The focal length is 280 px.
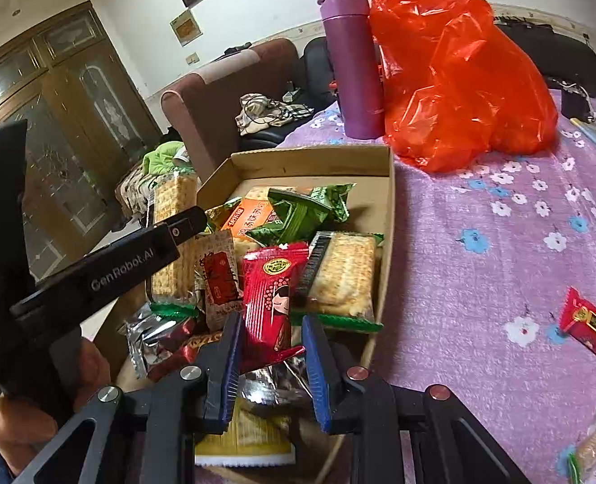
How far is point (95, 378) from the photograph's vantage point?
10.1 centimetres

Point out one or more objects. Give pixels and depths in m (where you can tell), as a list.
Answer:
- box (319,153): 0.299 m
- purple bottle (352,63): 0.301 m
- red plastic bag (462,72): 0.202 m
- small green-ended packet (589,450)
- small red sweet (591,326)
- red snack packet (271,292): 0.122 m

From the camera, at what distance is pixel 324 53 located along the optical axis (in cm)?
131.0

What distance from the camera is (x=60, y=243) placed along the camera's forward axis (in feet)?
6.720

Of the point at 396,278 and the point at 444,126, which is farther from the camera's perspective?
the point at 444,126

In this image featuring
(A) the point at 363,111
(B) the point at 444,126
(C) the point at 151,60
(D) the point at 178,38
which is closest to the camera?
(B) the point at 444,126

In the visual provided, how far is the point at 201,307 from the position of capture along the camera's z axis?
187 millimetres

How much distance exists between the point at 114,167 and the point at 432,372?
10.690 ft

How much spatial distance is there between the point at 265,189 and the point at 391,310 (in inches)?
6.96

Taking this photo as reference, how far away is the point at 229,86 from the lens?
1.202 metres

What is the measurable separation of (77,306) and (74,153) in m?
3.066

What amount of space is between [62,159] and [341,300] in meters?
3.073

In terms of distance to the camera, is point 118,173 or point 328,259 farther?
point 118,173

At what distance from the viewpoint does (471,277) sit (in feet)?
0.567

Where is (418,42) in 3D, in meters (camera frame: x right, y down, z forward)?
(0.148, -0.232, 0.239)

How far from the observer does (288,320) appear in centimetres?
11.3

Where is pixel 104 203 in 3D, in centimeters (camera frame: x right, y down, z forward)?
(-208.1, -43.5, 244.5)

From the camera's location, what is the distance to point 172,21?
1.681 m
